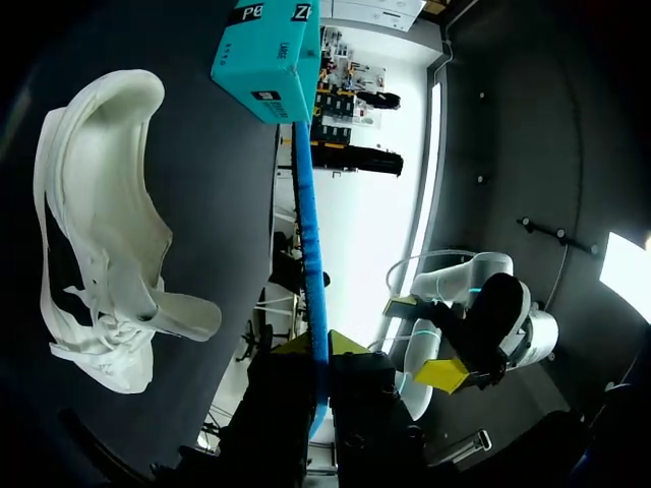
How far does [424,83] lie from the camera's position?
2521mm

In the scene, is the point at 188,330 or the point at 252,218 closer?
the point at 188,330

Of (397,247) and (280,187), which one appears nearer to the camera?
(280,187)

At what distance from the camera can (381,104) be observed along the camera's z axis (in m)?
2.08

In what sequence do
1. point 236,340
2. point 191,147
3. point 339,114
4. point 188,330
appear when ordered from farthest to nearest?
point 339,114 > point 236,340 > point 191,147 > point 188,330

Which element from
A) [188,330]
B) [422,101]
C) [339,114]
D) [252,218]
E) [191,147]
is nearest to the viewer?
[188,330]

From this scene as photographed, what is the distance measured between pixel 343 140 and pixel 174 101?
8.709ft

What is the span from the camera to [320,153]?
7.794ft

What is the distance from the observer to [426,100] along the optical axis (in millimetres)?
2624

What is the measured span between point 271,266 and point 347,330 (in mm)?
3282

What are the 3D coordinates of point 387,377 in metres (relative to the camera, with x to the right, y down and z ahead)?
(0.023, 0.046, 0.065)

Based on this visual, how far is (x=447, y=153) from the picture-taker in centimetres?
255.7

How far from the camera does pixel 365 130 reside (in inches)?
110.16

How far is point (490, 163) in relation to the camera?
86.44 inches

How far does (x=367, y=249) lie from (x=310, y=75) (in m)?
2.99

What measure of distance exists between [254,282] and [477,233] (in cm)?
313.7

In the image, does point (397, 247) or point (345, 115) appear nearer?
point (345, 115)

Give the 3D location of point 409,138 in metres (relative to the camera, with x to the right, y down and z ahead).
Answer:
(1.348, -1.735, 2.851)

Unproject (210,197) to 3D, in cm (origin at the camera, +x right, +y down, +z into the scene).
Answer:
(-22.3, -10.2, 37.3)

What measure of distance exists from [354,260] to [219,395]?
2.80m

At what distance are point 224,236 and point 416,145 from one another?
132.74 inches

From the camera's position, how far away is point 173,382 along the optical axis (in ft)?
0.81

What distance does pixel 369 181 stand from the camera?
303.1 cm
